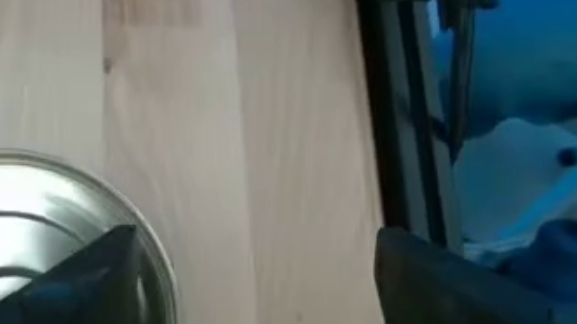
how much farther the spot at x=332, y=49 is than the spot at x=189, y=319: 0.04 m
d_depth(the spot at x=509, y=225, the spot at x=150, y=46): 0.86 m
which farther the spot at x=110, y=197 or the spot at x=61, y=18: the spot at x=61, y=18
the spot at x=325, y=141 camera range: 0.20 m
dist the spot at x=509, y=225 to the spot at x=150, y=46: 0.96 m
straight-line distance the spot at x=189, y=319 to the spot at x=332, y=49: 0.11 m
